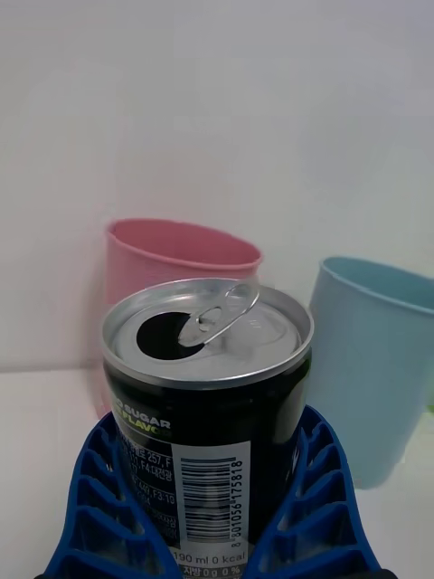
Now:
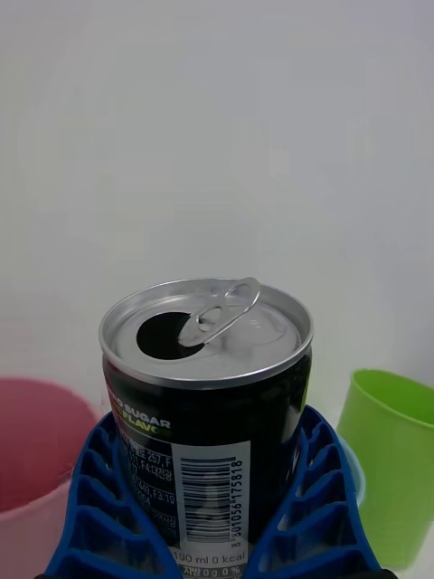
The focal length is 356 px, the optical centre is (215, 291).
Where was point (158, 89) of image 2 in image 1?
out of view
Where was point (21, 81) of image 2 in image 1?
out of view
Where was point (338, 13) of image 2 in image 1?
out of view
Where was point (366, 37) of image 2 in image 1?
out of view
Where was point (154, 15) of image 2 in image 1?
out of view
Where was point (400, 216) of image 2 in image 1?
out of view
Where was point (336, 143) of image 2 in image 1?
out of view
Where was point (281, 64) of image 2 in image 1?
out of view
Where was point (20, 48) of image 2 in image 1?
out of view
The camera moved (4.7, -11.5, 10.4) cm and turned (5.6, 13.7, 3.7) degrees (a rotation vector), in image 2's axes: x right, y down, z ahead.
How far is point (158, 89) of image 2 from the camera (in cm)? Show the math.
Match in image 1: out of view, so can't triangulate
Depth ≈ 35.6 cm
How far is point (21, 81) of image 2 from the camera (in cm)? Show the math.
Match in image 1: out of view, so can't triangulate
Depth ≈ 29.2 cm
